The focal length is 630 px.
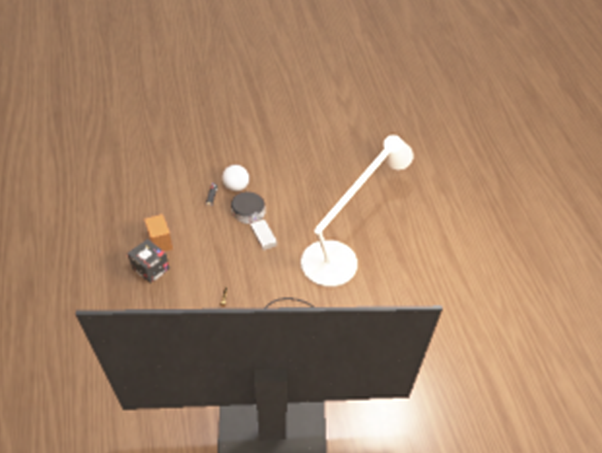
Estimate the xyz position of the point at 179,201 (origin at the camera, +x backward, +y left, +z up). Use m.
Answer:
(-1.723, 0.307, 0.062)

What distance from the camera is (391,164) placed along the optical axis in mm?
1600

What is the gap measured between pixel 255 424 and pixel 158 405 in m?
0.217

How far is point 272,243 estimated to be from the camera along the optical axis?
162.4 cm

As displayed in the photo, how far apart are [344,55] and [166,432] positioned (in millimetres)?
1358

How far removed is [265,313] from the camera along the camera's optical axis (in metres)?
0.972

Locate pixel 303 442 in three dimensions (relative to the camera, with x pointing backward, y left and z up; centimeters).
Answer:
(-129.7, -0.5, -44.7)

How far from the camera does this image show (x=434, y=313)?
98.6 centimetres

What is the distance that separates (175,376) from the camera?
1.120m

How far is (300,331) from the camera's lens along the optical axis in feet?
3.332

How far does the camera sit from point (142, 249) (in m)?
1.540

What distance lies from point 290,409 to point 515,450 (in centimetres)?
49.8

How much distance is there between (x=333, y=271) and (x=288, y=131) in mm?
528

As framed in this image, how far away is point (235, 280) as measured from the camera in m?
1.566

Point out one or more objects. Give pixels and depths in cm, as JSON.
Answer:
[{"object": "monitor", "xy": [268, 356], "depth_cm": 107.7}, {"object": "box", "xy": [148, 261], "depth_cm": 151.9}]
